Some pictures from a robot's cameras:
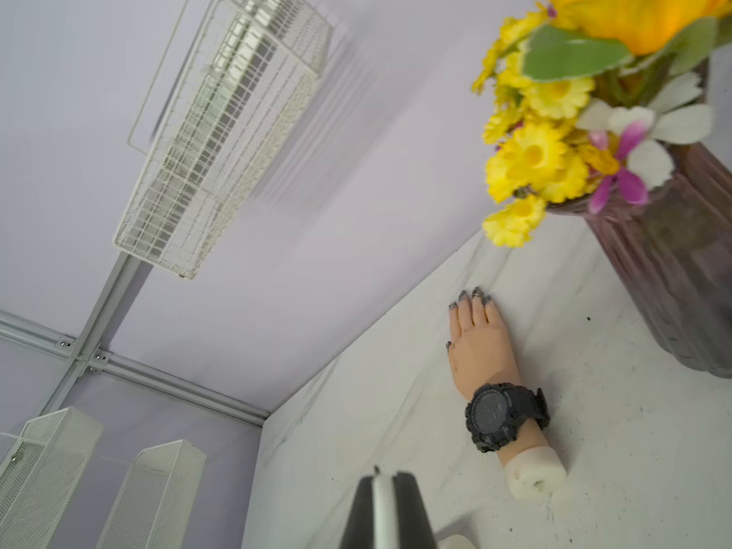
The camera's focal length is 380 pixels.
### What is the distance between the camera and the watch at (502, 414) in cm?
33.4 cm.

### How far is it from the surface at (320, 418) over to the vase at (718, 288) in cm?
62.7 cm.

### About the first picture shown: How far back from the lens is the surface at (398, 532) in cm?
7.3 cm.

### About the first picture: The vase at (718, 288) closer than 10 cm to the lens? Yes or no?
No.

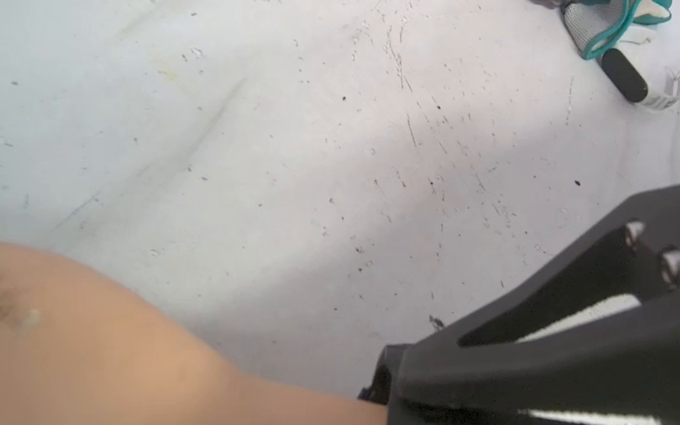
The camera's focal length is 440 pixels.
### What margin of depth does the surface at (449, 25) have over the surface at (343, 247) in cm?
10.0 cm.

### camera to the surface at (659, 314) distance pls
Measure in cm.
6.6 cm.

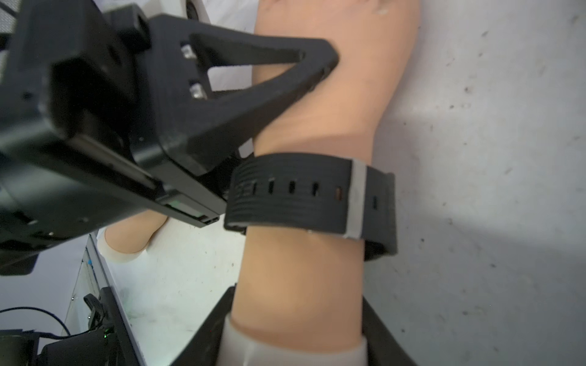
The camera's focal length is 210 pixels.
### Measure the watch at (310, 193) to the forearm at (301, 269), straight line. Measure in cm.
2.2 cm.

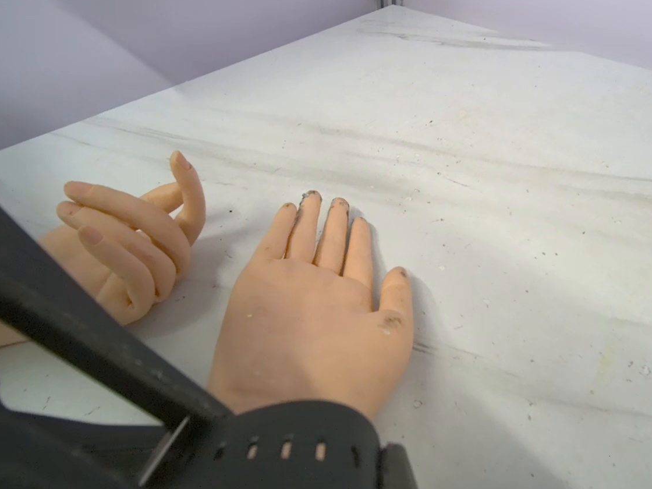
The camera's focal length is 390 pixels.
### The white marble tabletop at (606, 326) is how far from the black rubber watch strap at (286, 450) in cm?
19.2 cm.

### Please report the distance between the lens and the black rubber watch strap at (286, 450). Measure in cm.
7.9 cm.

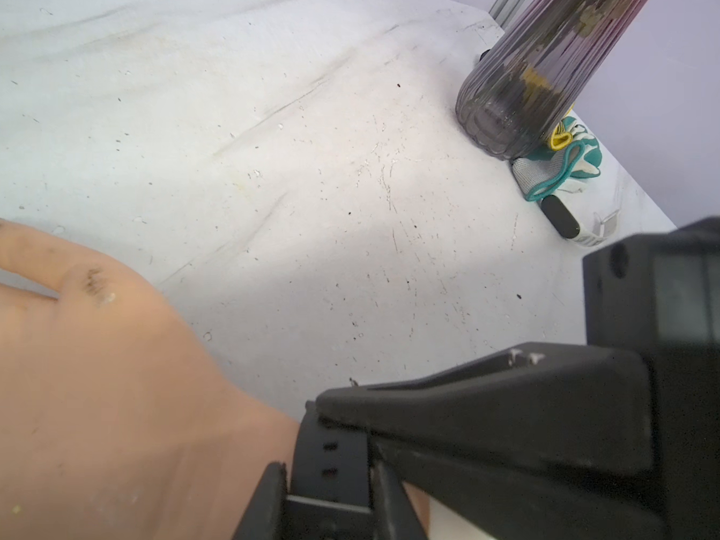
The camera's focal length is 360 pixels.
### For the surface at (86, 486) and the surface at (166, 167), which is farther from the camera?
The surface at (166, 167).

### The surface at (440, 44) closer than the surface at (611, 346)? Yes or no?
No.

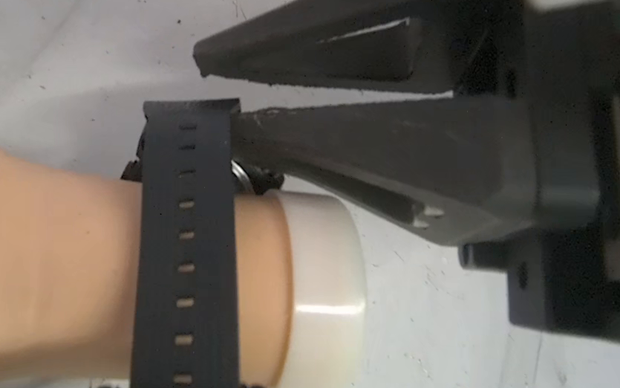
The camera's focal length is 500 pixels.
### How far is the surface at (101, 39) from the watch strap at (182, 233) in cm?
13.1 cm.

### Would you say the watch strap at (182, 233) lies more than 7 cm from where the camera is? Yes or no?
Yes.

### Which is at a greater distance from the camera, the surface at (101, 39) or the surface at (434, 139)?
The surface at (101, 39).

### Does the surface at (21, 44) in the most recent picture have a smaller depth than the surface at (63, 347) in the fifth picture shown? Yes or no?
No.

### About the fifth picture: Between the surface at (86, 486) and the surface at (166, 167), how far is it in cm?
16.2 cm.

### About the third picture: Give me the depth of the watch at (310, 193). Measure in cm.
6.3 cm.

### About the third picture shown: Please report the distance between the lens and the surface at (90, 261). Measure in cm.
43.2 cm.

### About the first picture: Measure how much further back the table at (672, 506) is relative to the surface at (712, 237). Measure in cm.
6.8 cm.

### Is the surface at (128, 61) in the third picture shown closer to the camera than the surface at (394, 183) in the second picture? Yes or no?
Yes.

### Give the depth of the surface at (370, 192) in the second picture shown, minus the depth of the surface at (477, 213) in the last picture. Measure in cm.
9.7 cm.

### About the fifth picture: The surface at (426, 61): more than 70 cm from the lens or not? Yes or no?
No.

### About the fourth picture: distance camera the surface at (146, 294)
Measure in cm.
22.5 cm.

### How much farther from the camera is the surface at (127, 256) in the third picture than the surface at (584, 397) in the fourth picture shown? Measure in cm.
7.1 cm.

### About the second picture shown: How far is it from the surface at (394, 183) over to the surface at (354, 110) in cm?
4.3 cm.

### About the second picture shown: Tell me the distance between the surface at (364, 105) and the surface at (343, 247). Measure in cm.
7.9 cm.

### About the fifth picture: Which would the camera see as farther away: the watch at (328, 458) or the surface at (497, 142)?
The surface at (497, 142).

